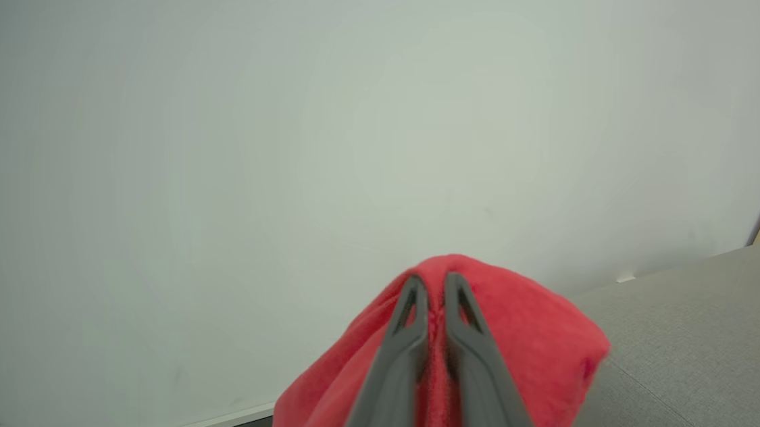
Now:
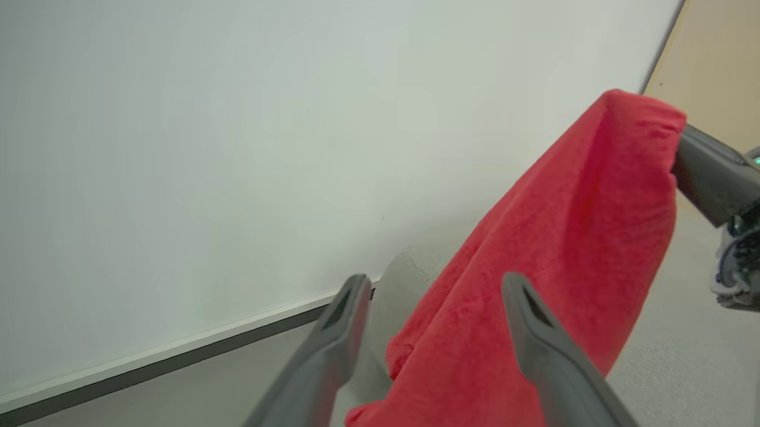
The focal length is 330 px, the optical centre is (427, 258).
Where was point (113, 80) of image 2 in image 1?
[345, 178]
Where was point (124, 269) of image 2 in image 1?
[334, 313]
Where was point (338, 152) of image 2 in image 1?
[493, 215]
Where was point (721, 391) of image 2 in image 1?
out of view
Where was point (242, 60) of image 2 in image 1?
[428, 153]
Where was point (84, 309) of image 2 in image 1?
[305, 343]
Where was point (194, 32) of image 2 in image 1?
[398, 138]
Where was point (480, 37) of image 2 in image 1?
[627, 96]
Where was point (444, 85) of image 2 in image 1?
[590, 145]
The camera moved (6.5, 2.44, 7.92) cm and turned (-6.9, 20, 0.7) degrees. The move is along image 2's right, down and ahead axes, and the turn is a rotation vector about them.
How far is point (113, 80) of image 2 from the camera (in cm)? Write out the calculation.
Match in image 1: (345, 178)
Lens distortion: too large to triangulate
Estimated depth ≈ 38.8 cm
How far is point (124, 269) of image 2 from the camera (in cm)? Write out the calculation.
Match in image 1: (334, 313)
Lens distortion: too large to triangulate
Estimated depth ≈ 50.0 cm
